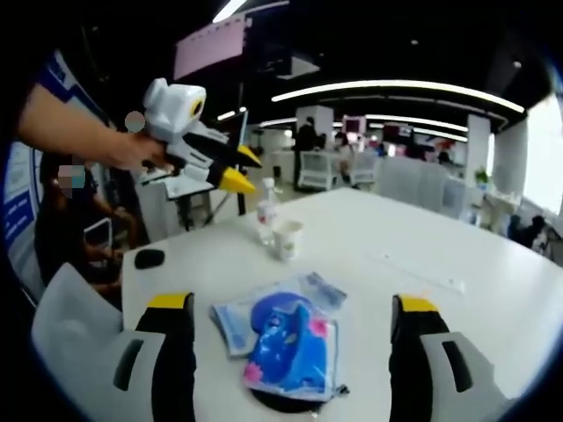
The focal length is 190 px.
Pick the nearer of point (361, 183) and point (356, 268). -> Point (356, 268).
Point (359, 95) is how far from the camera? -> 418.1 centimeters.
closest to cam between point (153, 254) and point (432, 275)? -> Point (432, 275).
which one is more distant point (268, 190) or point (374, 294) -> Point (268, 190).
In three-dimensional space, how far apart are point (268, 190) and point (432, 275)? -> 47.5 centimeters.
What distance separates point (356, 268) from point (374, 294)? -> 9.3 centimeters.
